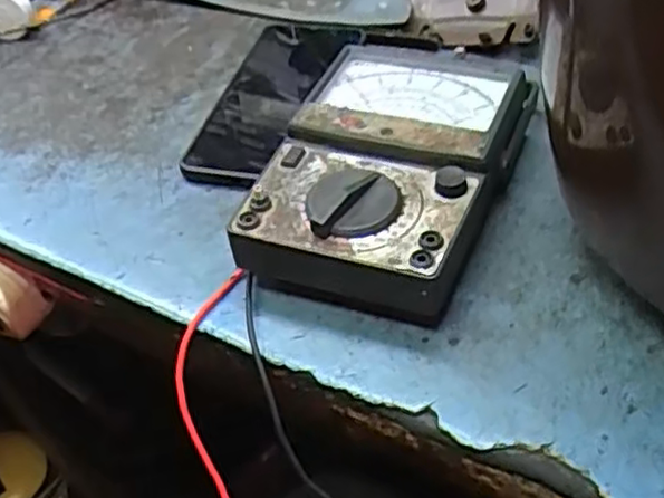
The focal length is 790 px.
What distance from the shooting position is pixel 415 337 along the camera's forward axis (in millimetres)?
377

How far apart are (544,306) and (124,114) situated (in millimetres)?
318

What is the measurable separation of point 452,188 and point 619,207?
7.9 centimetres

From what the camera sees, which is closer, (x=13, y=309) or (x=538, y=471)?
(x=538, y=471)

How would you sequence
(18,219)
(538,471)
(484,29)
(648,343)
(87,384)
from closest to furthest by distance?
(538,471), (648,343), (18,219), (484,29), (87,384)

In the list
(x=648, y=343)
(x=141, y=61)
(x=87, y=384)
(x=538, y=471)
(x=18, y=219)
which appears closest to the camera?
(x=538, y=471)

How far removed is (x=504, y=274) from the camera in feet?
1.304

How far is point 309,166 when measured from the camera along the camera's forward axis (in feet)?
1.361

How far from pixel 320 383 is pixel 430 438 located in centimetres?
5.8

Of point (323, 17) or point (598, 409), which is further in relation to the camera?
point (323, 17)

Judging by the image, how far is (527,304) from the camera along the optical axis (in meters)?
0.383

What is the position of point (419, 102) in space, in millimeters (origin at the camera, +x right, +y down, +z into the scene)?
(49, -83, 444)

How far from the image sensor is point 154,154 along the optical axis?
0.508 meters

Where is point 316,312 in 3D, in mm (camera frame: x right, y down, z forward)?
(-8, 32, 397)

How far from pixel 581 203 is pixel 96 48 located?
1.296ft

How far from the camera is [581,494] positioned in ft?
1.022

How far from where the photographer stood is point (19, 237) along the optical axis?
0.475 metres

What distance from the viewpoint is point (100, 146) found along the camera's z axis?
51.6 cm

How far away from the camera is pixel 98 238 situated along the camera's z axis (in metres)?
0.458

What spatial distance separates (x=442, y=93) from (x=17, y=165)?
0.917 ft

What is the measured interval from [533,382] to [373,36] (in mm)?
300

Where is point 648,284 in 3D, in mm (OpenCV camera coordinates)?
(147, 16, 361)

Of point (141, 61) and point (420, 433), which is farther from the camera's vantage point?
point (141, 61)
